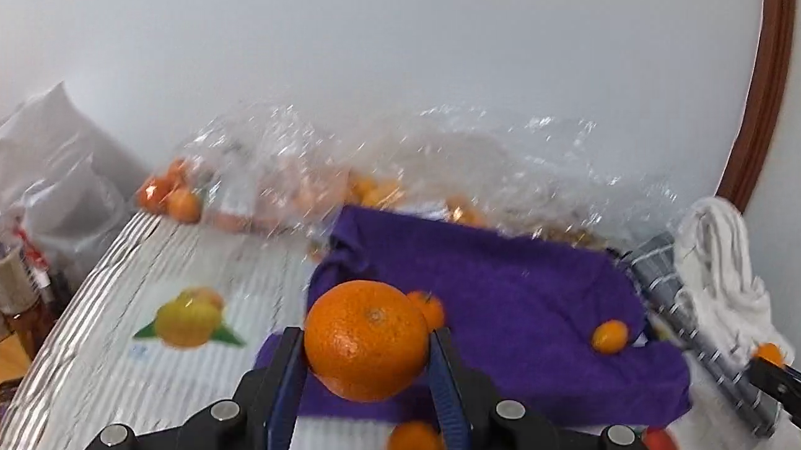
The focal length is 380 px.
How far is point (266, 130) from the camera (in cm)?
37.1
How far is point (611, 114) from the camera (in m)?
0.450
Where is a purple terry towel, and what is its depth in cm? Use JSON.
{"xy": [525, 304], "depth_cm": 35.2}
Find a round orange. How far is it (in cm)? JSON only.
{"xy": [363, 330], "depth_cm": 10.9}
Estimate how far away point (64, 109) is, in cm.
31.7
